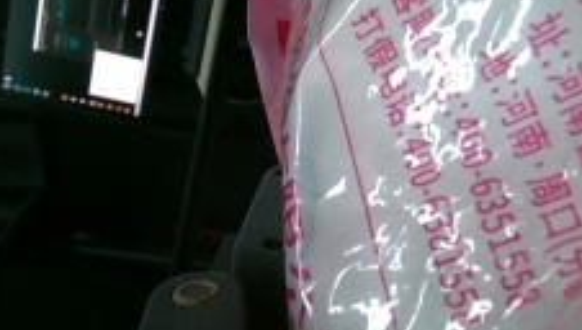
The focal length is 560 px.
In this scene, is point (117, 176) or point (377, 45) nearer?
point (377, 45)

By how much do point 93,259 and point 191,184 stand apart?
0.62 metres

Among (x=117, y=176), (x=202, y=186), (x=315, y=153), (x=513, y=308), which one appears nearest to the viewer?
(x=513, y=308)

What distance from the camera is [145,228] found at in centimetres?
191.6

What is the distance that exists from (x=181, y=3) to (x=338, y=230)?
1669 millimetres

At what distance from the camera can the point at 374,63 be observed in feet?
0.27

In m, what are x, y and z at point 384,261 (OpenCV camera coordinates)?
(0.013, 0.013, 0.075)

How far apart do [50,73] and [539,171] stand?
1747 mm

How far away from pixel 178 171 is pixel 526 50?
72.48 inches

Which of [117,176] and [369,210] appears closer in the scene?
[369,210]

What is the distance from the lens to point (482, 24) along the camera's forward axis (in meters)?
0.08

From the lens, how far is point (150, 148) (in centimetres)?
185.3

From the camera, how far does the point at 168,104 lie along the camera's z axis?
1.72 meters

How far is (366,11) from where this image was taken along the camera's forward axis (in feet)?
0.28

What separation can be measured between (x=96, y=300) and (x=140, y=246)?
1.226ft

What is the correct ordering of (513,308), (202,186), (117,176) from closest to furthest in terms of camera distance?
(513,308), (202,186), (117,176)

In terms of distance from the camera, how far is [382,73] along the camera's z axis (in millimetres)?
82

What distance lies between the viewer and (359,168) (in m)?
0.08

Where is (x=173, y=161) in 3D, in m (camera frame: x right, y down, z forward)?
(-0.366, -0.009, 1.862)

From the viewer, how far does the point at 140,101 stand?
1.70 meters

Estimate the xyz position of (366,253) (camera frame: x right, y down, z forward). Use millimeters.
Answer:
(11, 12, 77)

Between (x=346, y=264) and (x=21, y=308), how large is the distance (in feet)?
5.31

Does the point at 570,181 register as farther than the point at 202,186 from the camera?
No
